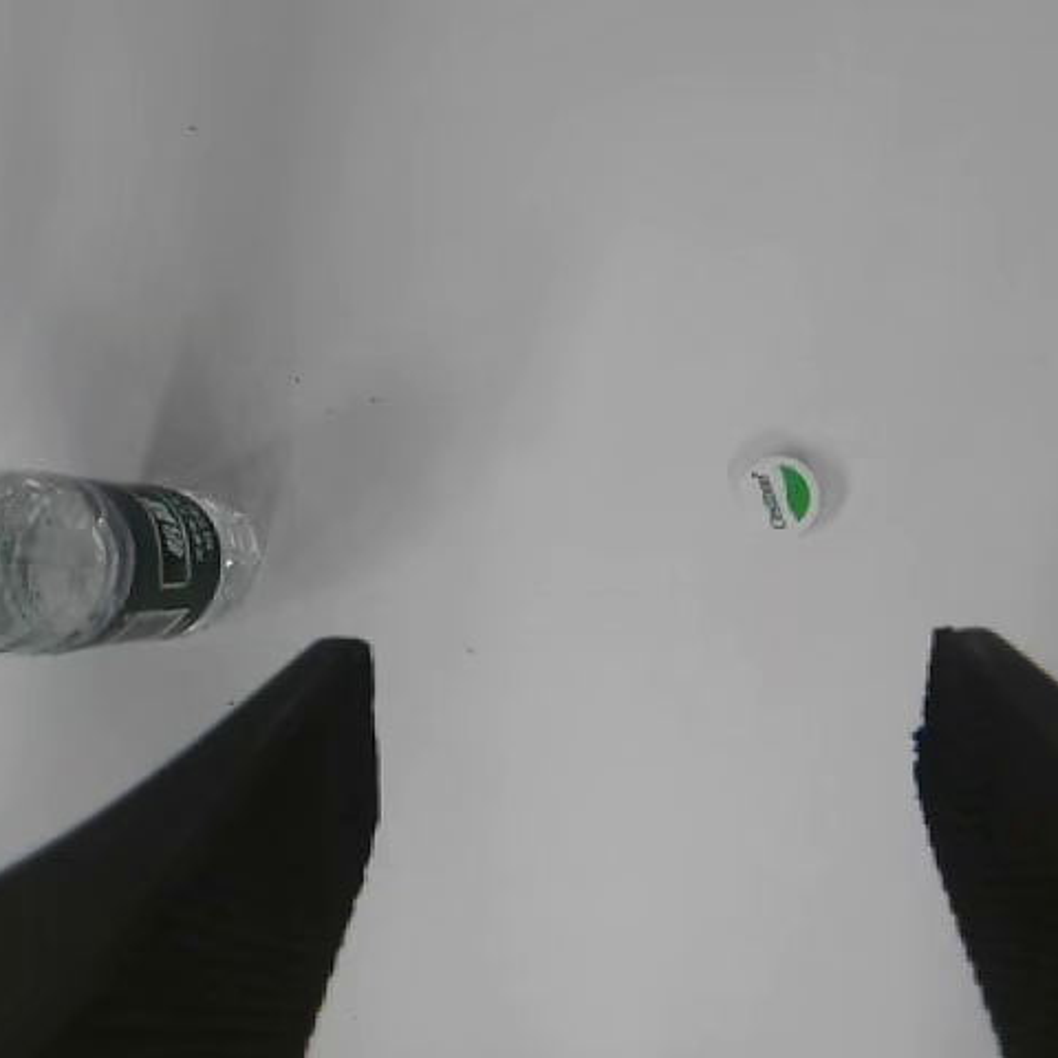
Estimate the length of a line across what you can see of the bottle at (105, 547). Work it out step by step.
Actual span ≈ 5.1 cm
Opposite edges: (105, 486), (105, 642)
Span in pixels = 642 - 486 = 156 px
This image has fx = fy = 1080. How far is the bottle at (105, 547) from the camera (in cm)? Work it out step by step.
Distance from the camera = focal length · actual span / span in pixels = 1080 · 5.1 / 156 = 35.3 cm
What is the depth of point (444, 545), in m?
0.430
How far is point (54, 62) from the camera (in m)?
0.464
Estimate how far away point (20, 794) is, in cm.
44.7
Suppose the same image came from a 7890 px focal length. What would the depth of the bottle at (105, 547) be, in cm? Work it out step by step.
Distance from the camera = focal length · actual span / span in pixels = 7890 · 5.1 / 156 = 257.9 cm
